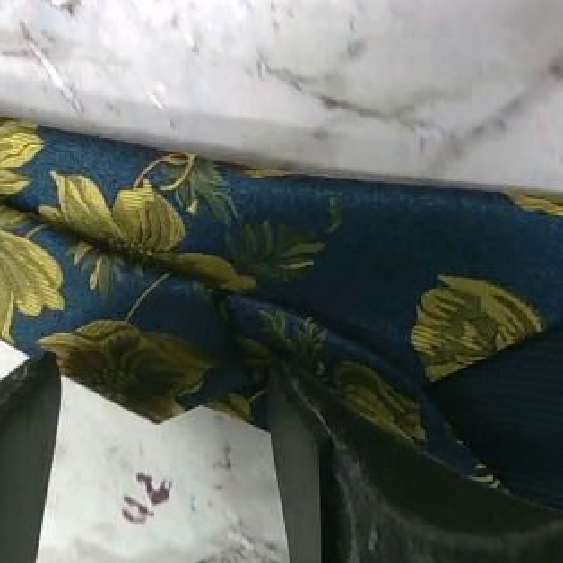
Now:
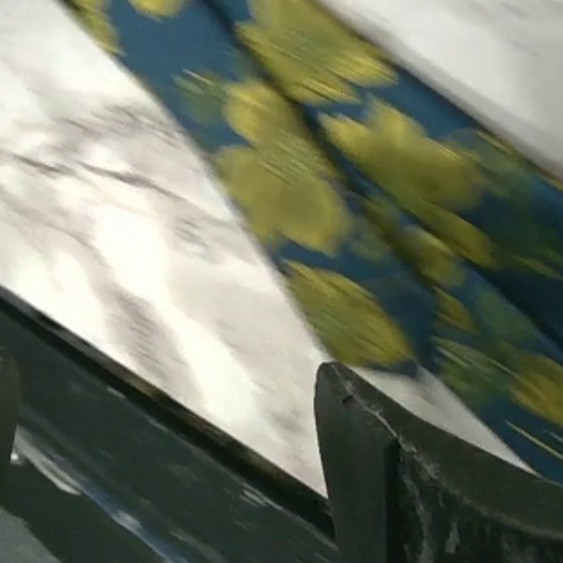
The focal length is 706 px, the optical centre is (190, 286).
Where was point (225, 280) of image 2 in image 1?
hidden
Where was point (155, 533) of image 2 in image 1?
out of view
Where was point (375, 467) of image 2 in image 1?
on the gripper
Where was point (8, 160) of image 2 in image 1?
out of view
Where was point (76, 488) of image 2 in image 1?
out of view
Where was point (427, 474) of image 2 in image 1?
on the gripper
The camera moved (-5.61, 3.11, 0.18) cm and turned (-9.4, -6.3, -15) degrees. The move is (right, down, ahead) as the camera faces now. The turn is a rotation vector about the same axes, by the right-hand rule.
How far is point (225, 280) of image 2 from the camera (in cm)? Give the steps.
Match in image 1: hidden, so can't triangulate
Depth ≈ 23.5 cm
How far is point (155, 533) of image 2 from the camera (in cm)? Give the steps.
Match in image 1: out of view, so can't triangulate
Depth ≈ 30.6 cm
